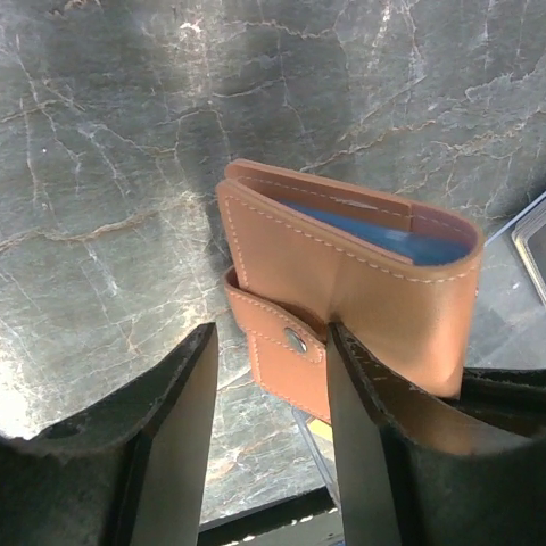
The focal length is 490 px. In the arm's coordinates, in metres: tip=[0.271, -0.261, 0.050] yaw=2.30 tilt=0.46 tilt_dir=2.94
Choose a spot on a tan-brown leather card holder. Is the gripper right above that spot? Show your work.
Tan-brown leather card holder: at (311, 278)
Where the gripper would land: (254, 307)
Gap right in the picture ≈ 0.009 m
Gap up in the picture ≈ 0.022 m
Picture right, in the arm's axes = (cos(yaw), sin(yaw)) = (cos(2.30), sin(2.30)) = (-0.666, 0.746)
Picture up, in the arm's axes = (-sin(yaw), cos(yaw)) = (-0.746, -0.666)
Move = gap right · picture right + gap up · picture up = 0.009 · (-0.666, 0.746) + 0.022 · (-0.746, -0.666) = (-0.022, -0.008) m
New position = tip + move = (0.271, -0.261) + (-0.022, -0.008) = (0.249, -0.269) m
Length of the move = √((-0.022)² + (-0.008)²) = 0.023 m
Lined up (within 0.02 m)? 0.023 ≥ 0.02, so no
